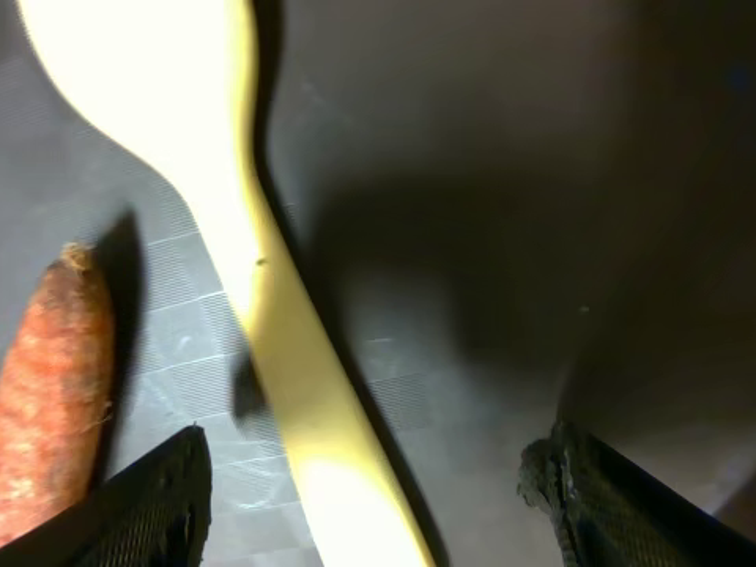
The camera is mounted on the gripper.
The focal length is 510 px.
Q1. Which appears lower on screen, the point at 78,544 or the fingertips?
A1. The point at 78,544.

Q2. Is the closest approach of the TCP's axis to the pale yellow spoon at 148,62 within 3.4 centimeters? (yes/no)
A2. No.

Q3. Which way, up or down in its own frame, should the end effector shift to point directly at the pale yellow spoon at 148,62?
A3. Up.

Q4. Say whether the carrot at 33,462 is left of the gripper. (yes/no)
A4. Yes.

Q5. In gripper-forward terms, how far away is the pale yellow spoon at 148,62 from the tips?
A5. 2.1 centimeters.

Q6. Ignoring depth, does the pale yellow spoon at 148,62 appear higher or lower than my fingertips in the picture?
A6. Higher.

